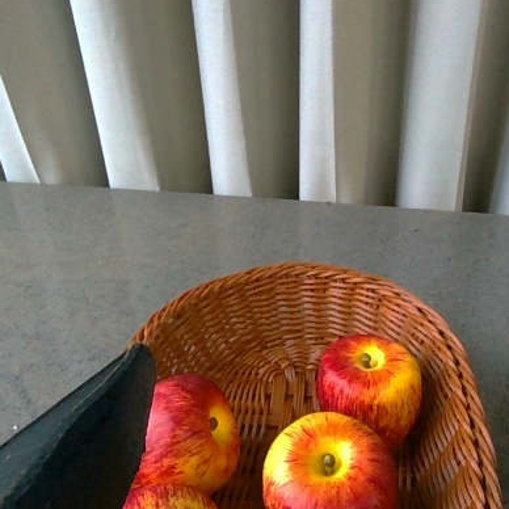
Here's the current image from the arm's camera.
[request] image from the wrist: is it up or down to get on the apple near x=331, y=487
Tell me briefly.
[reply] Down from the camera's view.
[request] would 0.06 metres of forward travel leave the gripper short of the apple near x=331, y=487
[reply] yes
